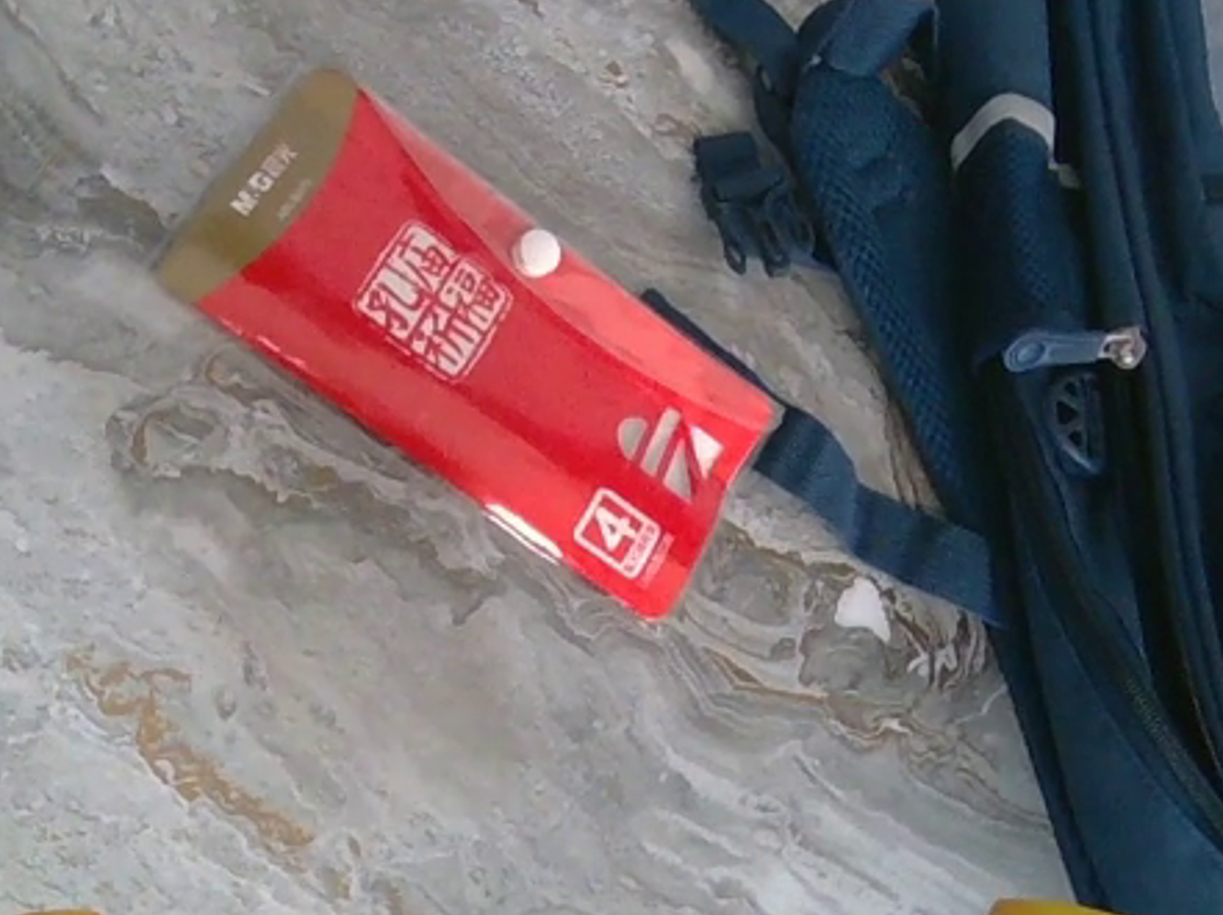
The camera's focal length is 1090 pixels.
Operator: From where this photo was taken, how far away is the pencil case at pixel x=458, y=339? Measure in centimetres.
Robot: 29.0 cm
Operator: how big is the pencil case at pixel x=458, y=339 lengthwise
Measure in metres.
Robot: 0.161 m
